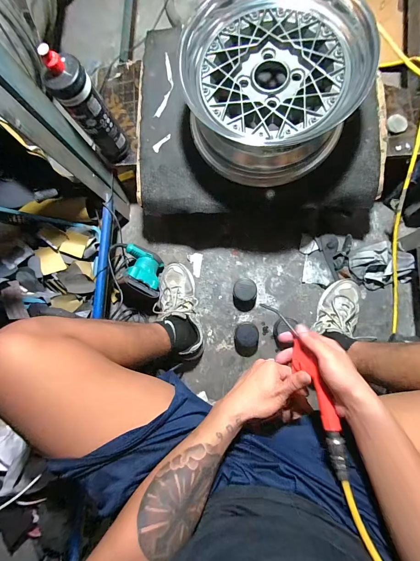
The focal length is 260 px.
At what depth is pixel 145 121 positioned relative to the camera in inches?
27.37

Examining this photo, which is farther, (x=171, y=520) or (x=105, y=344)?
(x=105, y=344)

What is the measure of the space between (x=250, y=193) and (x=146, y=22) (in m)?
0.833

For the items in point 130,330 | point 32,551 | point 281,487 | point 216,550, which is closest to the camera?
point 216,550

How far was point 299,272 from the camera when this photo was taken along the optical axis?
0.796 meters

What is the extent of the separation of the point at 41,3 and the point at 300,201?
2.925 ft

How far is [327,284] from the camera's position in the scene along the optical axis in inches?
30.04

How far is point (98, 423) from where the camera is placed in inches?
14.35

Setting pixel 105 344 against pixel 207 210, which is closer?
pixel 105 344

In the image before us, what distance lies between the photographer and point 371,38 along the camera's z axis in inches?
19.37

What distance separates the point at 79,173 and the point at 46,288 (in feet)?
1.076

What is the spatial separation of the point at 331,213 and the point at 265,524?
0.729 metres

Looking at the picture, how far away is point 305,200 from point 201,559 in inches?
29.60

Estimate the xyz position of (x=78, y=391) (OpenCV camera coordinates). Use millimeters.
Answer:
(-187, 158, 371)

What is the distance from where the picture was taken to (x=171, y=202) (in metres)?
0.687

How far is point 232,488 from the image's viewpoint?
0.362 meters

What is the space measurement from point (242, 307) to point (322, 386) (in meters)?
0.435

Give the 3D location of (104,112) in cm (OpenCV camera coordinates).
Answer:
(-23.5, -37.3, 57.9)

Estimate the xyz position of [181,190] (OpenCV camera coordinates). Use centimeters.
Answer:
(-7.5, -23.4, 67.9)

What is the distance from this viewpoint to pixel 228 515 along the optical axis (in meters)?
0.330

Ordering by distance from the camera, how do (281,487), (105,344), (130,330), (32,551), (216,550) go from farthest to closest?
(32,551), (130,330), (105,344), (281,487), (216,550)

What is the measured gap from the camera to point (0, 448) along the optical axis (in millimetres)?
586
